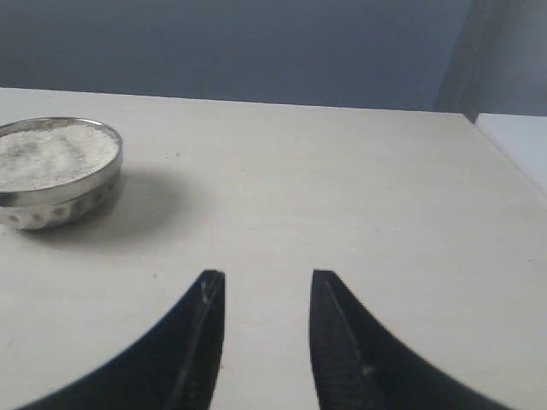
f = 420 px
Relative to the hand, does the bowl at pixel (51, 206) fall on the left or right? Confirmed: left.
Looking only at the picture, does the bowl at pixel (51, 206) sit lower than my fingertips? No.
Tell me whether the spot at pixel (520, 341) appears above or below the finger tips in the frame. The spot at pixel (520, 341) appears below the finger tips in the frame.
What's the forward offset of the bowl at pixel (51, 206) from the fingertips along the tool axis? The bowl at pixel (51, 206): 224 mm.
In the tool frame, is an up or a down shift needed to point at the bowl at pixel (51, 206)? Go down.
